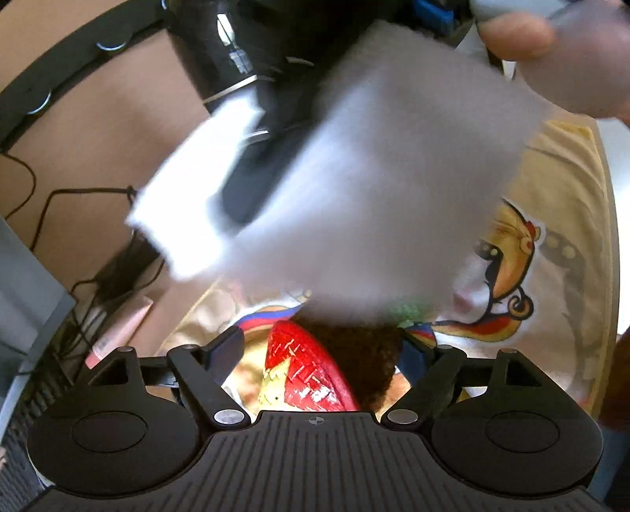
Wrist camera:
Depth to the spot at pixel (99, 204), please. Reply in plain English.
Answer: From the viewpoint of this photo, the spot at pixel (99, 204) is 351 mm away.
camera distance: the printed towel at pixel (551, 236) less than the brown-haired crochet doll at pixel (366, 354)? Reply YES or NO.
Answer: NO
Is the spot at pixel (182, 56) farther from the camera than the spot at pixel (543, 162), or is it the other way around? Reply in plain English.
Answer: Of the spot at pixel (182, 56) and the spot at pixel (543, 162), the one farther from the camera is the spot at pixel (182, 56).
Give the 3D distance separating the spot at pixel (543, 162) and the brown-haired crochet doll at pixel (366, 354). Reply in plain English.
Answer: The vector from the spot at pixel (543, 162) to the brown-haired crochet doll at pixel (366, 354) has a length of 267 mm.
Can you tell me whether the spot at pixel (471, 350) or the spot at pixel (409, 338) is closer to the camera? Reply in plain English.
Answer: Looking at the spot at pixel (471, 350) and the spot at pixel (409, 338), the camera sits closer to the spot at pixel (409, 338).
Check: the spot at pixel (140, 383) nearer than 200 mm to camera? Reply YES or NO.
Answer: YES
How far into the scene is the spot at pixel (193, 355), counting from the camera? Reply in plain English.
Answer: The image puts the spot at pixel (193, 355) at a depth of 97 mm.
